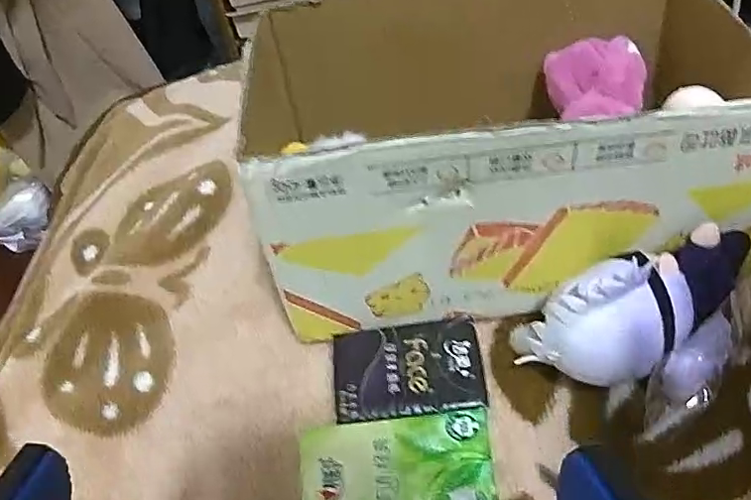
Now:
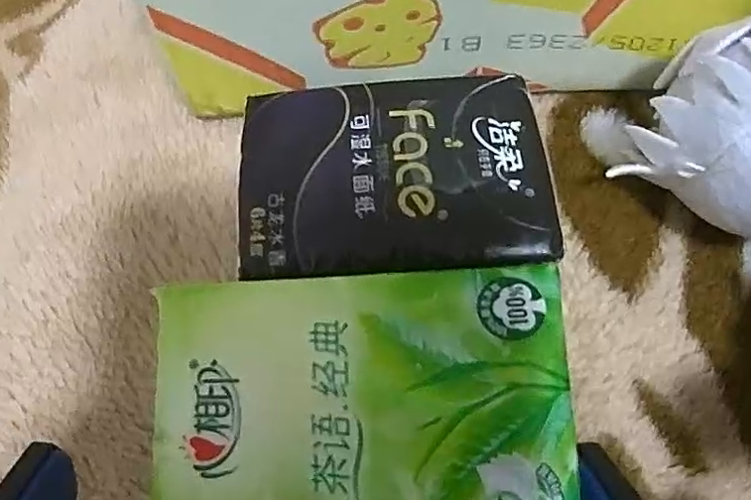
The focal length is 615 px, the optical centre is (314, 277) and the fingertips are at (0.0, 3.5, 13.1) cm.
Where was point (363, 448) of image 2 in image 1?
[399, 488]
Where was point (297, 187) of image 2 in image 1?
[361, 380]
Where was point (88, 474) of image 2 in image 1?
out of view
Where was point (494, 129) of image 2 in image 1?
[455, 346]
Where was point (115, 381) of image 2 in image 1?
[264, 483]
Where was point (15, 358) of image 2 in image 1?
[197, 476]
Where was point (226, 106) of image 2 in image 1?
[318, 337]
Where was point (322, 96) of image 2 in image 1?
[371, 334]
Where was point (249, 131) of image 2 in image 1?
[336, 353]
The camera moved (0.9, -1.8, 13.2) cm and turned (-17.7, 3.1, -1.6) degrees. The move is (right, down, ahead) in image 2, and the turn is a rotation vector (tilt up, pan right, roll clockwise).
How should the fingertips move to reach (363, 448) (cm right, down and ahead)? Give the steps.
In image 1: (399, 488)
Lens distortion: too large to triangulate
Estimated depth: about 9.3 cm
Right of the camera = (x - centre x) * depth / focal length = (363 - 314) * 9.3 / 615 = 0.7 cm
Down from the camera = (y - centre y) * depth / focal length = (448 - 277) * 9.3 / 615 = 2.6 cm
Offset = (right, down, depth) - fingertips = (0.7, 2.6, 9.3) - (0.0, 3.5, 13.1) = (0.7, -0.9, -3.8) cm
Between the fingers? maybe
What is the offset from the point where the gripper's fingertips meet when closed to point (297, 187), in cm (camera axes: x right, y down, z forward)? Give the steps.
In image 1: (361, 380)
Lens distortion: small
With the camera's turn undone = (361, 380) rotated by (17.7, -3.1, 1.6) degrees = (327, 189)
Shift in x = 327 - 297 = 30 px
Pixels from centre = 327 - 314 = 13 px
Depth = (focal length * move right - pixels from centre * move ahead) / shift = (615 * 0.9 - 13 * 13.2) / 30 = (553.5 - 171.6) / 30 = 381.9 / 30 = 12.7 cm
Right of the camera = (x - centre x) * depth / focal length = (297 - 314) * 12.7 / 615 = -0.4 cm
Down from the camera = (y - centre y) * depth / focal length = (187 - 277) * 12.7 / 615 = -1.9 cm
Offset = (right, down, depth) - fingertips = (-0.4, -1.9, 12.7) - (0.0, 3.5, 13.1) = (-0.4, -5.4, -0.4) cm
Between the fingers? no
